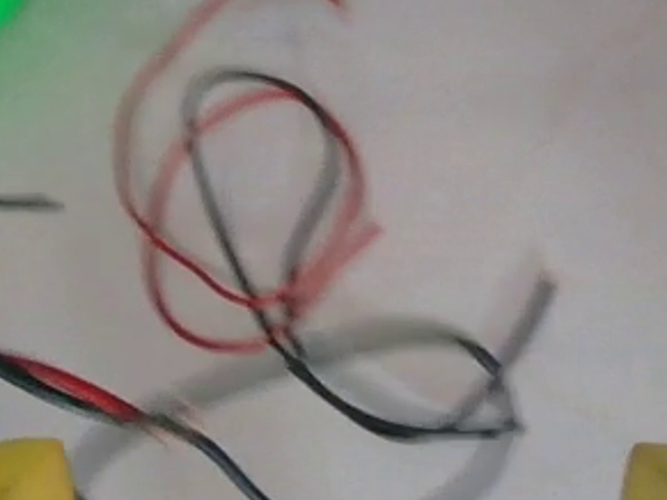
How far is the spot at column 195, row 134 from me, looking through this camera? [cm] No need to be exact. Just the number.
40
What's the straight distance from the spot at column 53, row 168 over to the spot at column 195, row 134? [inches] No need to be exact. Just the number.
4
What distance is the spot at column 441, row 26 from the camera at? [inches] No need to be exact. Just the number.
13
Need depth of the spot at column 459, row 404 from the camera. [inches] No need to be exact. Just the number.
12
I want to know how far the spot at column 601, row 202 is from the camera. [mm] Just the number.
292
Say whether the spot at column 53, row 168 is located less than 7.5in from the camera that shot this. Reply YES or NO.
NO
